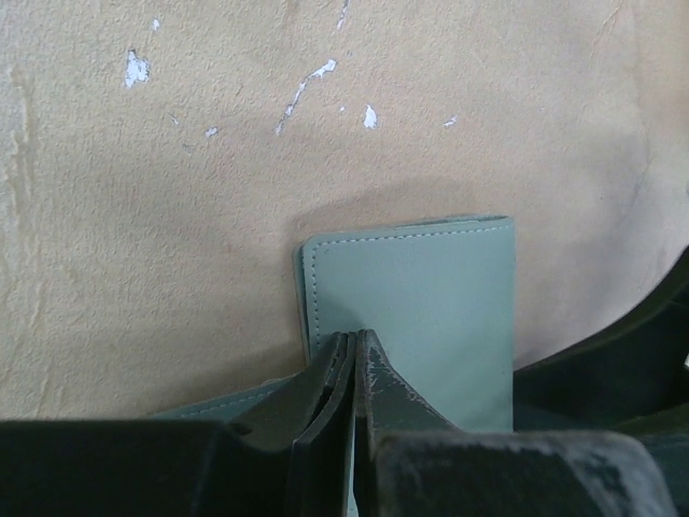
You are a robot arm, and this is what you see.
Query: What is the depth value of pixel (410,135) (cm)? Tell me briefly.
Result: About 16.6 centimeters.
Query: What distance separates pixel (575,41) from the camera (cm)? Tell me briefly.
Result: 20.5 centimeters from the camera.
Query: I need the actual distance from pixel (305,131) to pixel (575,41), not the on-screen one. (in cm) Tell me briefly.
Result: About 14.6 centimeters, straight-line.
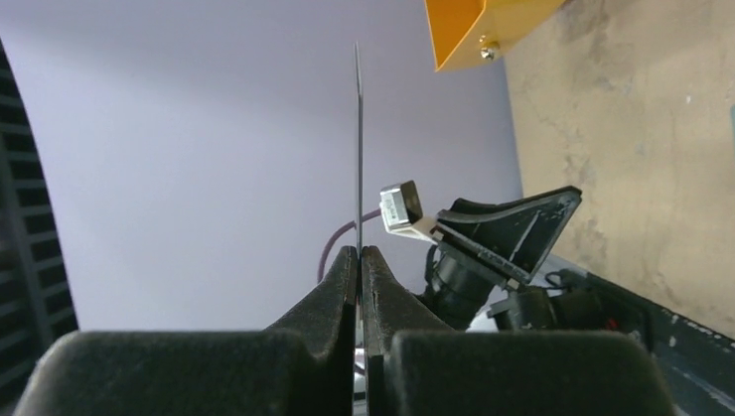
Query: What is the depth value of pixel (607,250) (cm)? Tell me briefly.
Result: About 57.5 centimeters.
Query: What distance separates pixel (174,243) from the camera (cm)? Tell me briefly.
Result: 84.8 centimeters from the camera.
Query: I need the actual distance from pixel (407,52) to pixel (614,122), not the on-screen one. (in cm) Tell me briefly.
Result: About 43.1 centimeters, straight-line.
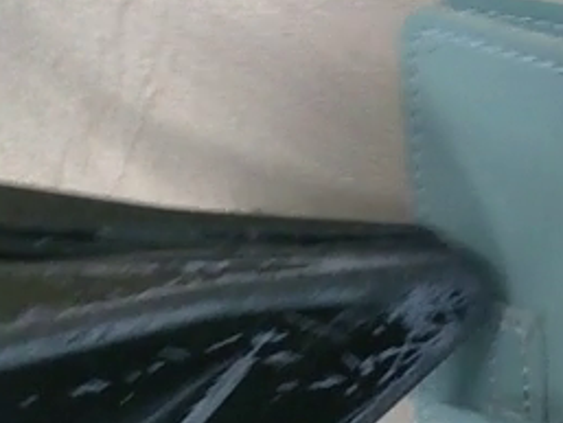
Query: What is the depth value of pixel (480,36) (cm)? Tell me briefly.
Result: About 12.8 centimeters.
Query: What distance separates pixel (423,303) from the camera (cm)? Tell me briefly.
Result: 12.9 centimeters from the camera.
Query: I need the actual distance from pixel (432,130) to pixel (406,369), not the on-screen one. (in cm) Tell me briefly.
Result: About 3.4 centimeters, straight-line.
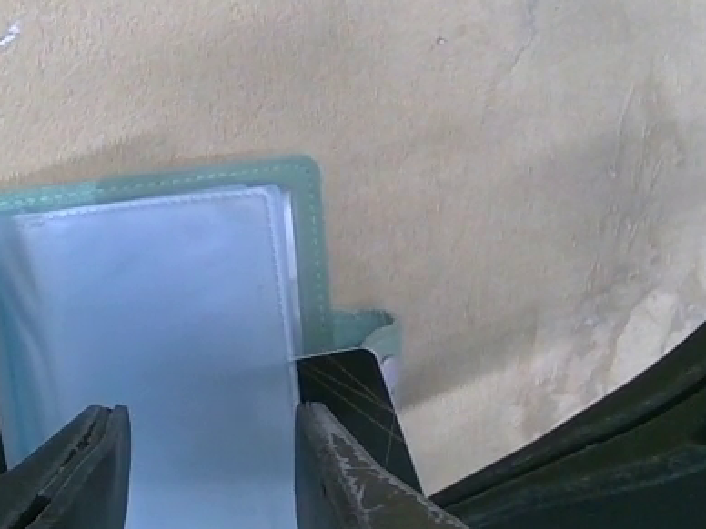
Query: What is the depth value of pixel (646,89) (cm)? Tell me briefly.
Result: About 27.2 centimeters.
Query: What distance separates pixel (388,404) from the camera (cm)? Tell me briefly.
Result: 16.5 centimeters from the camera.
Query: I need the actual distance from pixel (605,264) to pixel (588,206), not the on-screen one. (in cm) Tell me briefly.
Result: About 2.1 centimeters, straight-line.
